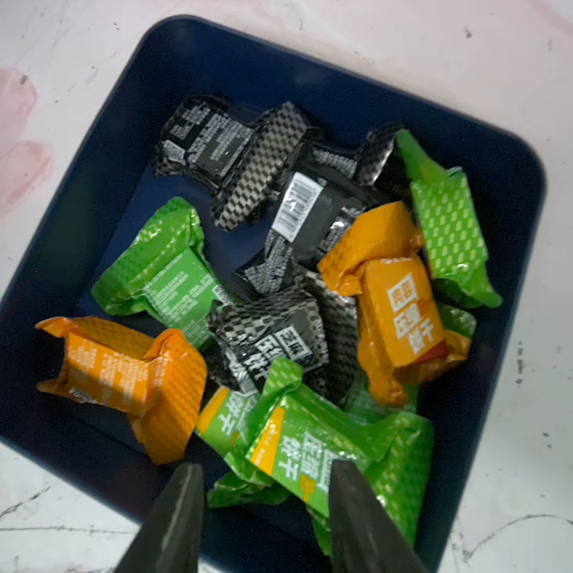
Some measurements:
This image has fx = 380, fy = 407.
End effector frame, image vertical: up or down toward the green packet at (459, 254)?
up

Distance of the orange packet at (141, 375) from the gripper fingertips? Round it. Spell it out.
four inches

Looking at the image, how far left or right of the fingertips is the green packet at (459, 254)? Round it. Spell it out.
right by three inches

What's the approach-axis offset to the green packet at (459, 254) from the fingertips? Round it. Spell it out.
three inches

